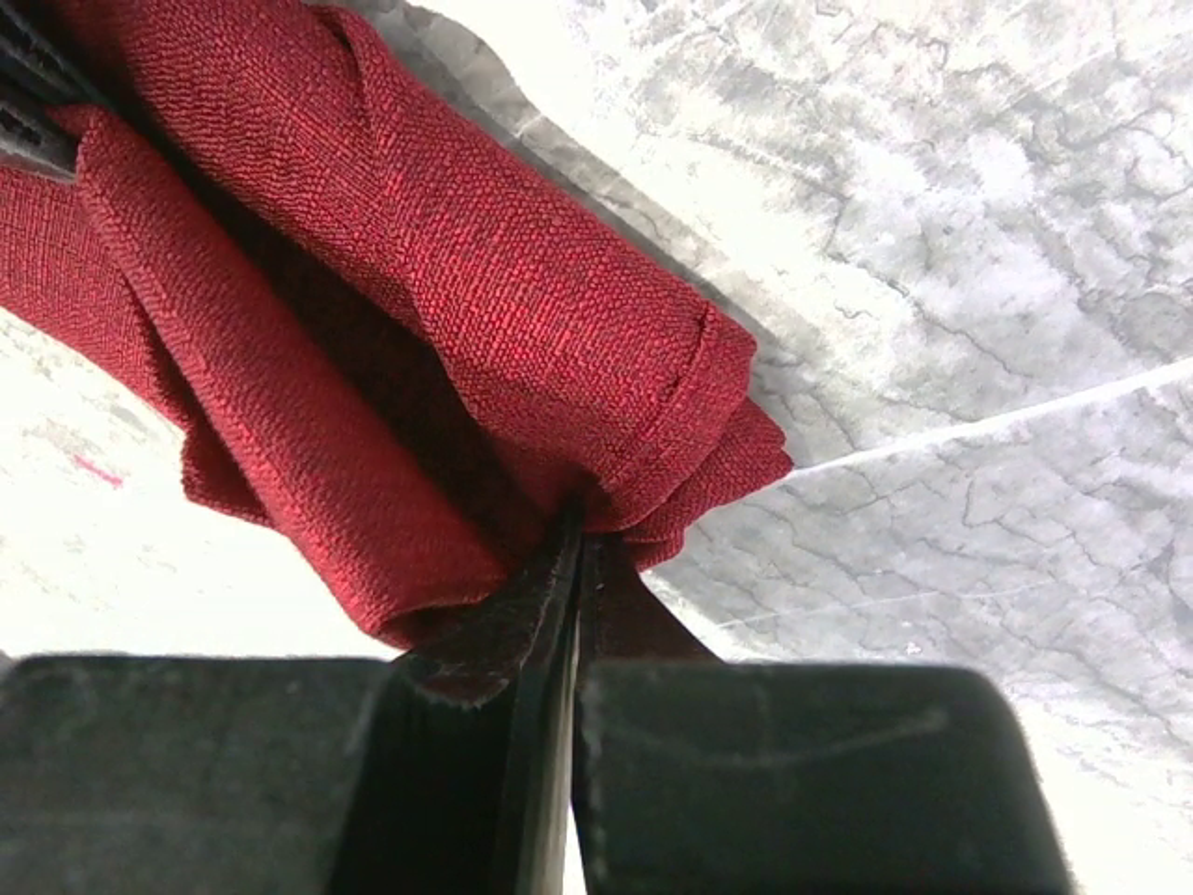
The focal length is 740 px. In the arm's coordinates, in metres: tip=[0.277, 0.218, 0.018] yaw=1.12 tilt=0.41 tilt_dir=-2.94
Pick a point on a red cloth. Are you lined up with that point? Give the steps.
Red cloth: pixel (399, 345)
Going straight down, the gripper lands at: (593, 515)
Gap right in the picture ≈ -0.030 m
Gap up in the picture ≈ 0.041 m
Picture right, in the arm's axes = (cos(yaw), sin(yaw)) = (cos(1.12), sin(1.12)) = (0.436, 0.900)
Picture up, in the arm's axes = (-sin(yaw), cos(yaw)) = (-0.900, 0.436)
Move = gap right * picture right + gap up * picture up = -0.030 * (0.436, 0.900) + 0.041 * (-0.900, 0.436) = (-0.050, -0.009) m
New position = tip + move = (0.277, 0.218) + (-0.050, -0.009) = (0.227, 0.209) m
Length of the move = sqrt((-0.050)^2 + (-0.009)^2) = 0.051 m
Lined up (within 0.02 m)? 0.051 >= 0.02, so no
